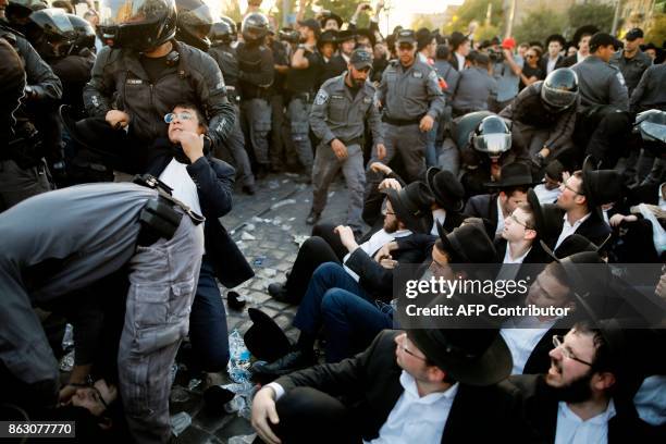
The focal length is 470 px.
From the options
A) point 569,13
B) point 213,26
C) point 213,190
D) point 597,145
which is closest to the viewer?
point 213,190

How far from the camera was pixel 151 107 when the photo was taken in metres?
3.41

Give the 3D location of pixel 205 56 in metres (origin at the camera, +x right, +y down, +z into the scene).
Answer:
(-1.00, -1.29, 3.65)

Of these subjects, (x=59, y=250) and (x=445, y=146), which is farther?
(x=445, y=146)

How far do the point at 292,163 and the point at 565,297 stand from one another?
6094 mm

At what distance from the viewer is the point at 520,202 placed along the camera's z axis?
3826 millimetres

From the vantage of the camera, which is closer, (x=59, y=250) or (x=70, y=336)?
(x=59, y=250)

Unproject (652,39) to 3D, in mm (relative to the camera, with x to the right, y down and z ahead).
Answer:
(8762, -5000, 12859)

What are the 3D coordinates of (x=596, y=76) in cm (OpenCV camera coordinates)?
(349, -192, 620)

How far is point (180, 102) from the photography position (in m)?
3.48

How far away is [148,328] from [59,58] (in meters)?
4.03

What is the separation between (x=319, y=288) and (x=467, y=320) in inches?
60.4

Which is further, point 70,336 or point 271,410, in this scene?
point 70,336

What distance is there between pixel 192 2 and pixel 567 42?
11.5m

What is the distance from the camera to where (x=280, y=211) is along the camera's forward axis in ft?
20.8

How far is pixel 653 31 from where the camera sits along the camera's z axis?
12898 millimetres

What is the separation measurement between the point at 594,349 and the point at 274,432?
1442 millimetres

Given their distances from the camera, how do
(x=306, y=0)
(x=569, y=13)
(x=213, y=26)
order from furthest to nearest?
(x=569, y=13), (x=306, y=0), (x=213, y=26)

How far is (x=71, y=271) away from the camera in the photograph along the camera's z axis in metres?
2.07

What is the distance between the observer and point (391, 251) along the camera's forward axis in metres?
3.54

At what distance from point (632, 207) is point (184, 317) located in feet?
12.0

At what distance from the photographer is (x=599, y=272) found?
2.53 meters

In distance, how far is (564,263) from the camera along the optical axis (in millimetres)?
2574
